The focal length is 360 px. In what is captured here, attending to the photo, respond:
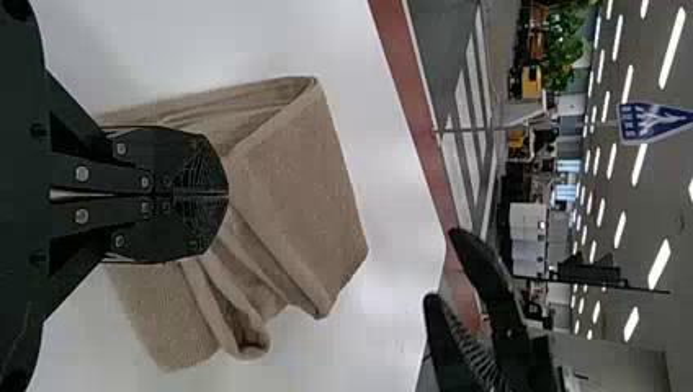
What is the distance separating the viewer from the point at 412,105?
3.059 metres

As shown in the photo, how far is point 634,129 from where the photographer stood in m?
2.669

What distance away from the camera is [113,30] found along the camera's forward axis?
21.8cm

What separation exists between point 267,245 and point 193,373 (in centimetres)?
11.5

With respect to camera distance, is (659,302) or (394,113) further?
(659,302)

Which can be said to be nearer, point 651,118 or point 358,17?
point 358,17

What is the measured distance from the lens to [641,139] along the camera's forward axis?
2588 mm

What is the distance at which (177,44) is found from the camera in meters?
0.256

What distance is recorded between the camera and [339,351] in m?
0.455

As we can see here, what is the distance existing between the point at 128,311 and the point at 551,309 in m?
10.142

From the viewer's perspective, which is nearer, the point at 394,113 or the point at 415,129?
the point at 394,113

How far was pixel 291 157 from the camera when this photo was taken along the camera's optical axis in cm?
28.5

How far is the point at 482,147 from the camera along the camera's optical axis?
6.125 m

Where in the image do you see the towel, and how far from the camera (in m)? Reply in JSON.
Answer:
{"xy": [298, 185], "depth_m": 0.292}

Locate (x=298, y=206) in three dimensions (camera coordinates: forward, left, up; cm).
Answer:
(29.3, 4.0, -1.0)

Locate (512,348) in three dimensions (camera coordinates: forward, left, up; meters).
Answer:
(0.278, -0.131, -0.122)

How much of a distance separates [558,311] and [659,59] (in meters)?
5.779

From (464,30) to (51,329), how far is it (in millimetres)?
5442
